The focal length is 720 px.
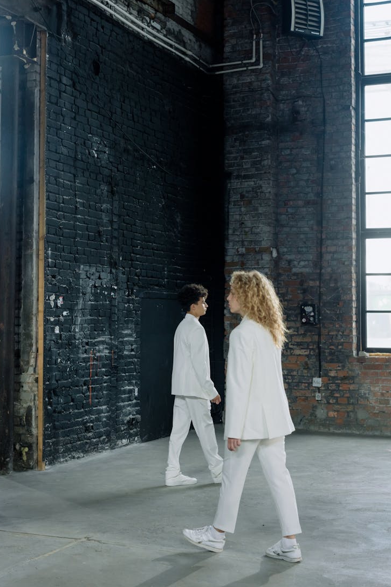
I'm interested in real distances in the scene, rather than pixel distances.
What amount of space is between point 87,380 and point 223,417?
2.74 m

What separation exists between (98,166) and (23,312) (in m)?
1.68

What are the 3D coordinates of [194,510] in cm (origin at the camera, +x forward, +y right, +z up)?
(485, 0, -146)

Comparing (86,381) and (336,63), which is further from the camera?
(336,63)

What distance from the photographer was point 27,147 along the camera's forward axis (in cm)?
621

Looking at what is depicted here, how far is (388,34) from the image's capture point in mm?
8740

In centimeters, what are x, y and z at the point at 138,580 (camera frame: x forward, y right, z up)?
(347, -28, -138)

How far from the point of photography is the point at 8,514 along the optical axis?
472cm

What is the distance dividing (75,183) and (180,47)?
2.65 metres

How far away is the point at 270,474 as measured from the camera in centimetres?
379

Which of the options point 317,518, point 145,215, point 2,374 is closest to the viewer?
point 317,518

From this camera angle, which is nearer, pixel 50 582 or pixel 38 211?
pixel 50 582

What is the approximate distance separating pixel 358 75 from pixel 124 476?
5632 mm

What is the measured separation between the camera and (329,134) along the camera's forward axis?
862 centimetres

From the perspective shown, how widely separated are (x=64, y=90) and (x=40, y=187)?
38.3 inches

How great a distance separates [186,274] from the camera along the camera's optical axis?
8.56 metres

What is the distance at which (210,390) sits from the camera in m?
5.52

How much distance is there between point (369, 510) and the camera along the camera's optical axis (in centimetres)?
489

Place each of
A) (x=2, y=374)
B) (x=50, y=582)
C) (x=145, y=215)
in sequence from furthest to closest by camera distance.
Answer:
1. (x=145, y=215)
2. (x=2, y=374)
3. (x=50, y=582)

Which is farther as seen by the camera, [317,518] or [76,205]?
[76,205]

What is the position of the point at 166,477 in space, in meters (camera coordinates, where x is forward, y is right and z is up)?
(5.60, -0.22, -1.43)

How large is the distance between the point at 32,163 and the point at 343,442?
14.3 ft

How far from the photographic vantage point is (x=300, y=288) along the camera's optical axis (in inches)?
341
